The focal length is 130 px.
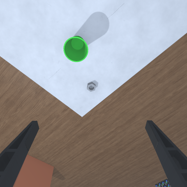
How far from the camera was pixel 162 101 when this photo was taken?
1709 mm

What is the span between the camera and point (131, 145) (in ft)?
6.94

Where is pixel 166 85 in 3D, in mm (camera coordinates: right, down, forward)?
(888, -92, 1595)

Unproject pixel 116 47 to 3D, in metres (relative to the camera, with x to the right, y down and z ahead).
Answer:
(0.080, -0.164, 0.472)

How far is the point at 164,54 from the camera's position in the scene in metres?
1.39

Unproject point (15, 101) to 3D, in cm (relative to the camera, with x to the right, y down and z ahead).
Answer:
(-91.1, 9.3, 157.0)

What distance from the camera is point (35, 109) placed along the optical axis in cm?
164.8

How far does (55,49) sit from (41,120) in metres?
1.47

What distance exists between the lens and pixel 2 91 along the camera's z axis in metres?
1.49

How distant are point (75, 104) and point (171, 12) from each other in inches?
18.88

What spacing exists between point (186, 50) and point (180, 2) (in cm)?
121.6

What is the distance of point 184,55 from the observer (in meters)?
1.42

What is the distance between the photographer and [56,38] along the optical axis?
446 mm

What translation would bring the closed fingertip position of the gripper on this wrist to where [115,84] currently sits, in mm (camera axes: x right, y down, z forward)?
(90, -63, 431)

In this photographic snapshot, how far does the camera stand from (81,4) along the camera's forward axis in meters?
0.40

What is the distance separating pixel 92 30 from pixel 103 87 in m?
0.22

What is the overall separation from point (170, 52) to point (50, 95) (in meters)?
1.40

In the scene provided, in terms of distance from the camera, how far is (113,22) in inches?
17.04

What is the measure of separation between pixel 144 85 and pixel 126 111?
1.380 ft
